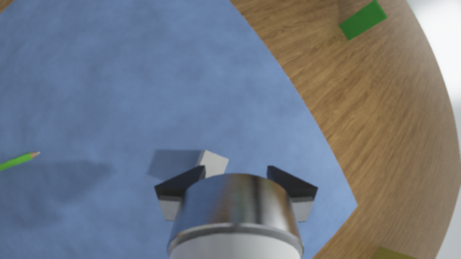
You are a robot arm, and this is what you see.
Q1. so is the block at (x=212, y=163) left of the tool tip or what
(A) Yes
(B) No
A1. A

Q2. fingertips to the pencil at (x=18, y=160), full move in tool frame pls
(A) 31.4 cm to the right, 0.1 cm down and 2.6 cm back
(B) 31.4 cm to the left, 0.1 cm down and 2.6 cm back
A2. B

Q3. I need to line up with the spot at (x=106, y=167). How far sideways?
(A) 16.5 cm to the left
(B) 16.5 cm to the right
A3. A

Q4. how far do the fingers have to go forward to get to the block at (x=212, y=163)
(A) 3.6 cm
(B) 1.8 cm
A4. A

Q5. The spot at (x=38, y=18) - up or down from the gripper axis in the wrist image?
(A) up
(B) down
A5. A

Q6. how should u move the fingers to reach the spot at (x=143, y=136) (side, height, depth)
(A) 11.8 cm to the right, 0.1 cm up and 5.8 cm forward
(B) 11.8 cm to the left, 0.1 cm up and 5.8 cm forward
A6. B

